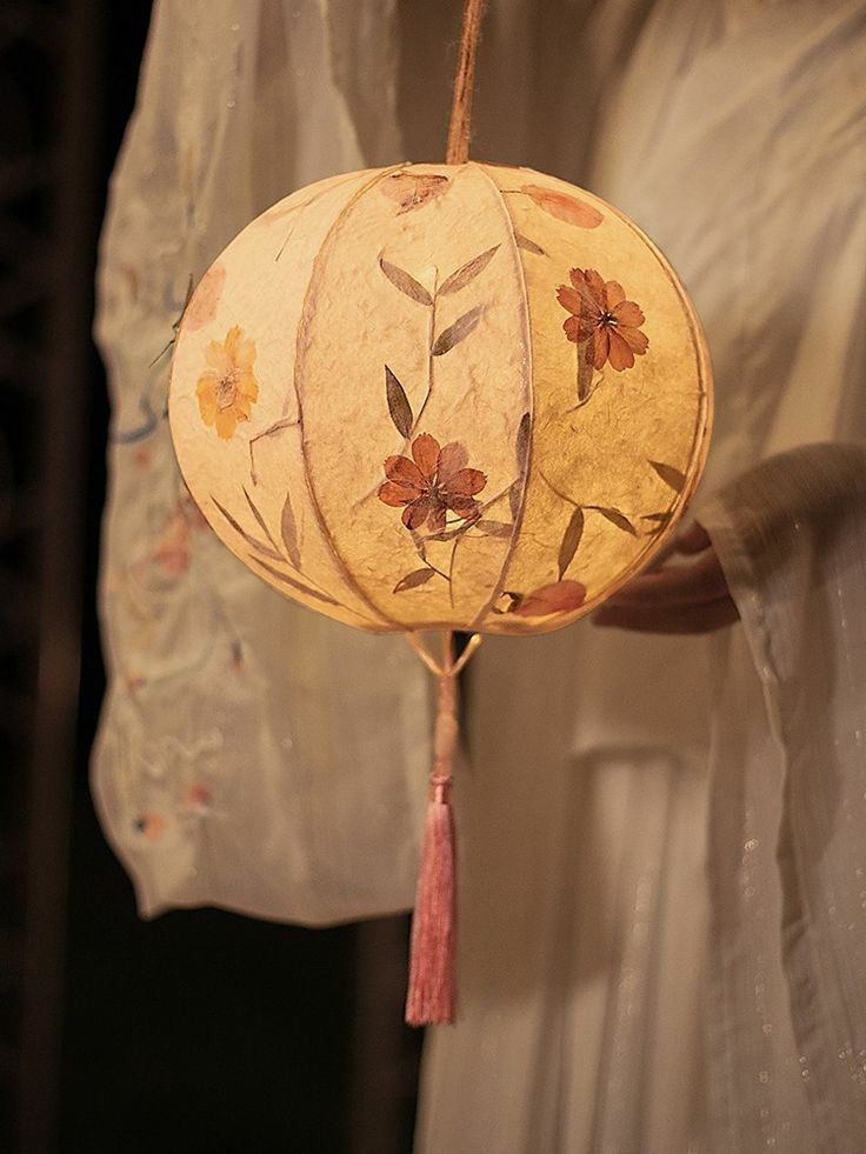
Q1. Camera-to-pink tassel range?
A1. 119.8 cm.

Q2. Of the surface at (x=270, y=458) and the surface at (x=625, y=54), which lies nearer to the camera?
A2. The surface at (x=270, y=458).

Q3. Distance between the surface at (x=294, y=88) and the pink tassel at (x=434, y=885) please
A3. 52.4 cm.

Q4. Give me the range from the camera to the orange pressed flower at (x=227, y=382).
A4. 109.3 cm.

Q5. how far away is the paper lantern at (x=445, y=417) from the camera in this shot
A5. 104.4 cm.

